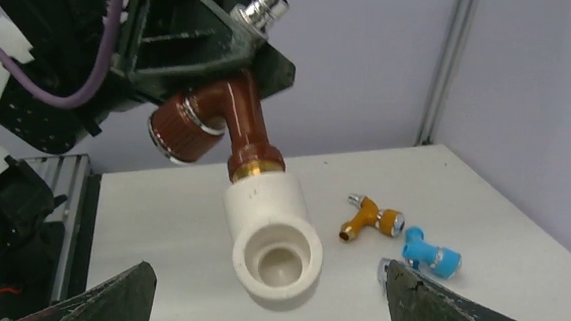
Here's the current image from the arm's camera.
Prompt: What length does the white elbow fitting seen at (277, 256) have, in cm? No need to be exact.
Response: 6

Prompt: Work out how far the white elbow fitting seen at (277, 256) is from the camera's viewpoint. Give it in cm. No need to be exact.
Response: 16

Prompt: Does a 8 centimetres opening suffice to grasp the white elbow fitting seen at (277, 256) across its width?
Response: Yes

